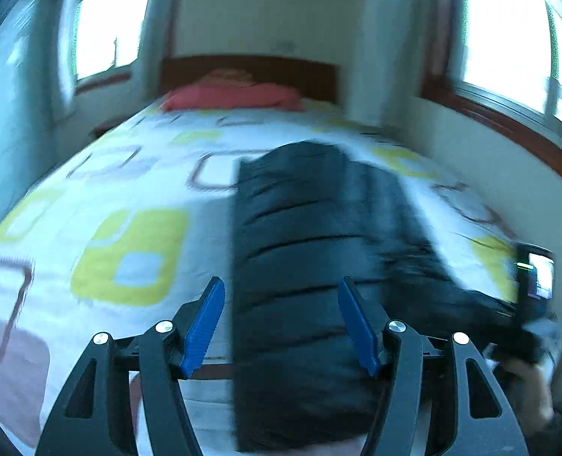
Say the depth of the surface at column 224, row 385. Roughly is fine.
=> 18 cm
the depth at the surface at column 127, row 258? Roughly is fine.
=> 29 cm
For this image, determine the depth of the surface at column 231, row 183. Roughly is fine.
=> 50 cm
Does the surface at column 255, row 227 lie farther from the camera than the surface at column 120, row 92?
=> Nope
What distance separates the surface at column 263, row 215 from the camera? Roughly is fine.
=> 23 cm
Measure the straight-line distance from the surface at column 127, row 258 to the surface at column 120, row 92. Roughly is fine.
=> 209 cm
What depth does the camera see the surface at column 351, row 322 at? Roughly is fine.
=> 9 cm
